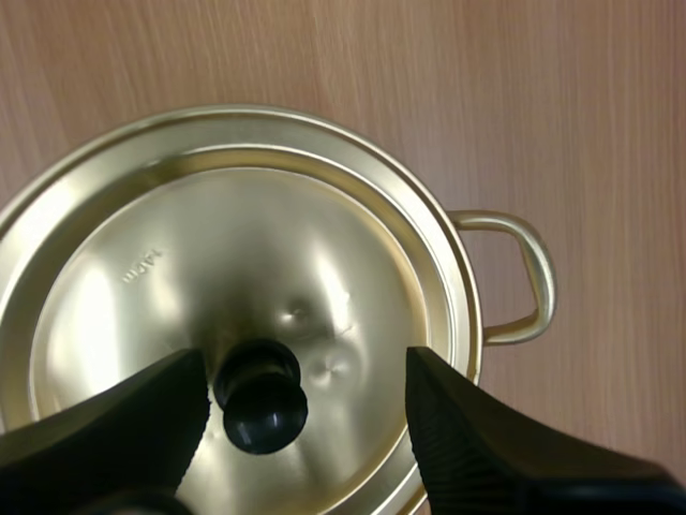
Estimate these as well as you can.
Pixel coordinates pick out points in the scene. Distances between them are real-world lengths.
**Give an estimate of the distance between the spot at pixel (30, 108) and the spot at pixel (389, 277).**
164 mm

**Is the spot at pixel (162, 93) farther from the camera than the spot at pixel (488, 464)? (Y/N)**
Y

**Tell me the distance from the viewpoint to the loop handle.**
257 mm

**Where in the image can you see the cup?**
I can't see the cup here.

